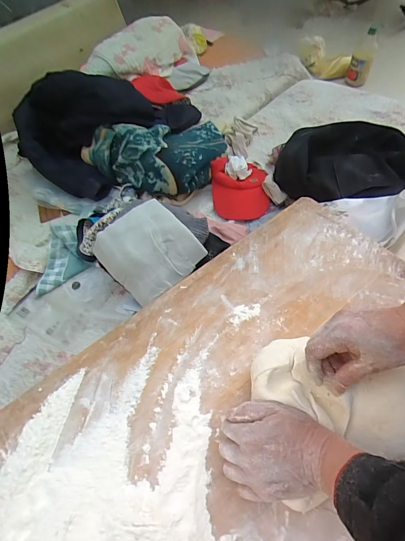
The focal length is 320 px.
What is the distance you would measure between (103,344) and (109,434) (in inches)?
4.59

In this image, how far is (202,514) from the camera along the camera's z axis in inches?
13.35

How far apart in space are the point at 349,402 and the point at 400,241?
0.34 meters

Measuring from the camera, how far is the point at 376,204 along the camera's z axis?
2.318ft

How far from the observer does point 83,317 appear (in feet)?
2.54

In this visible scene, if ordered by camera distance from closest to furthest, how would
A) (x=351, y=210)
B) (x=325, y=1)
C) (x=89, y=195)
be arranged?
1. (x=351, y=210)
2. (x=89, y=195)
3. (x=325, y=1)

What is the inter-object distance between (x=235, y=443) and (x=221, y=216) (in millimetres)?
708

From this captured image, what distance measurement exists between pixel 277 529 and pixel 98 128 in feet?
3.21

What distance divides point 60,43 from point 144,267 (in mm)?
879

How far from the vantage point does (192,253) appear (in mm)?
703

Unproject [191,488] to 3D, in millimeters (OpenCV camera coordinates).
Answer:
(-12, 240, 351)

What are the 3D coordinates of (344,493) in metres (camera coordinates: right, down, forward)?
(0.114, 0.179, 0.255)

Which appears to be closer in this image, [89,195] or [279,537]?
[279,537]

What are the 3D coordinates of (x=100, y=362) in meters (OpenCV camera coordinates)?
(-0.140, 0.125, 0.434)

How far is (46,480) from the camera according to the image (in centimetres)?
36.0

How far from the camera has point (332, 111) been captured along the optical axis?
3.830 ft

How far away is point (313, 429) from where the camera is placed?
0.33 metres

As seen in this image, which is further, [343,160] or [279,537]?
[343,160]

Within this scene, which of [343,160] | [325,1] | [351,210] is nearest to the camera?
[351,210]

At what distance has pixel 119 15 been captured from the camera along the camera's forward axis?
1150 millimetres

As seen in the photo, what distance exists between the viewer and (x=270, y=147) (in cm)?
108.7

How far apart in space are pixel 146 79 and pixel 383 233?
3.064 feet

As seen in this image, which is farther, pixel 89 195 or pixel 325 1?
pixel 325 1
